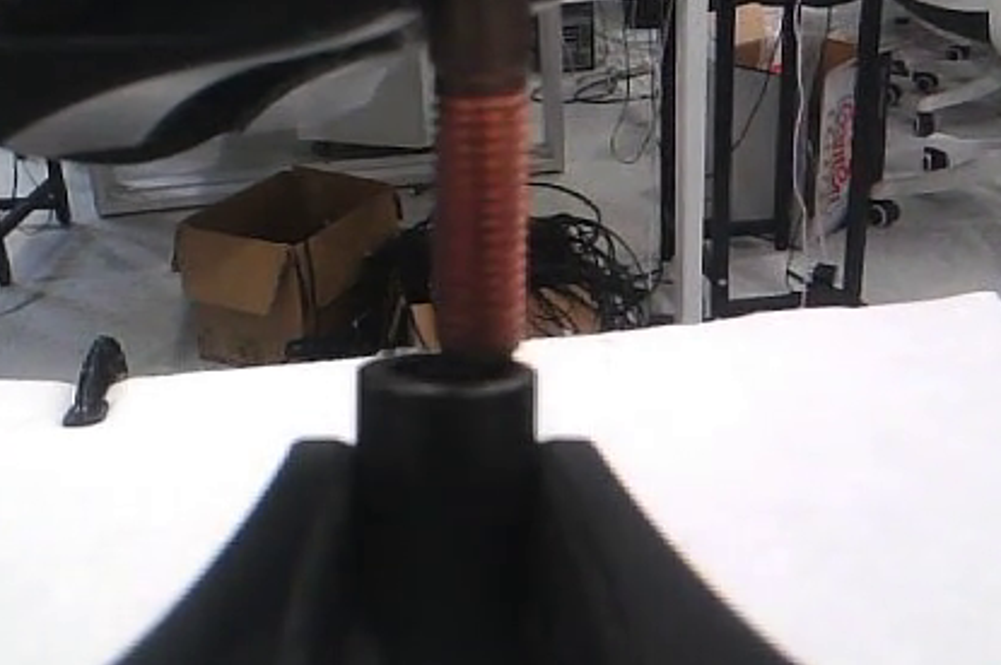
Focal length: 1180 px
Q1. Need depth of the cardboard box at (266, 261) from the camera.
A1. Around 199.8 cm.

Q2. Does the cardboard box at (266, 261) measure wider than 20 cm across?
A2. Yes.

